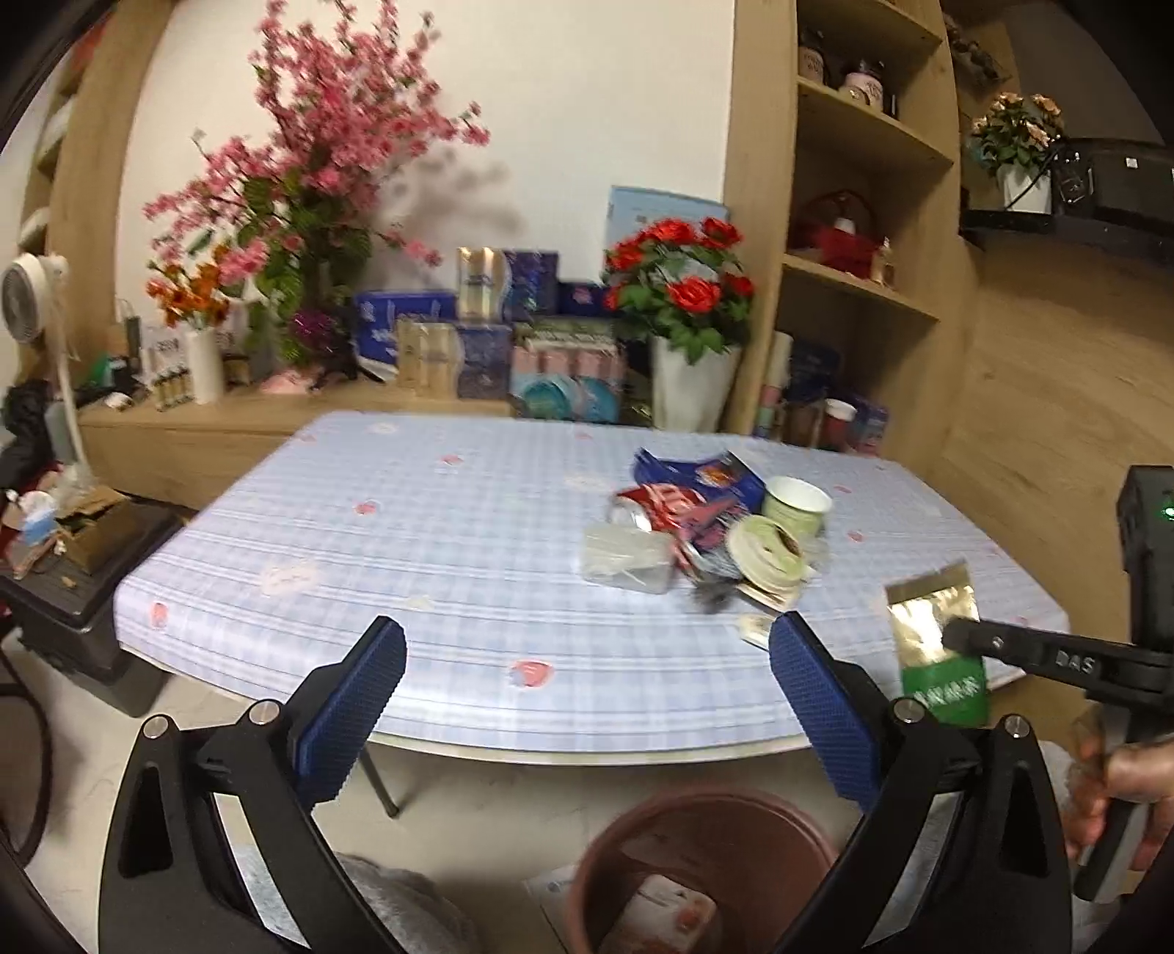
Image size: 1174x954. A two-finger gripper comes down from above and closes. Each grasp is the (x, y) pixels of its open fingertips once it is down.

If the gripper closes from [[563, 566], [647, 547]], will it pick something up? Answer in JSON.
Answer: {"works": false, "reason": "blocked"}

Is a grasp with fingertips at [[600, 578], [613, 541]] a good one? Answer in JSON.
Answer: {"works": true}

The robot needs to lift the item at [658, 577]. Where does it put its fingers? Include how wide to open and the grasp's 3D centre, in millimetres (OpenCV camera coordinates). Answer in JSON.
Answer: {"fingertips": [[575, 559], [674, 575]], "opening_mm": 90, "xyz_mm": [37, 71, 398]}

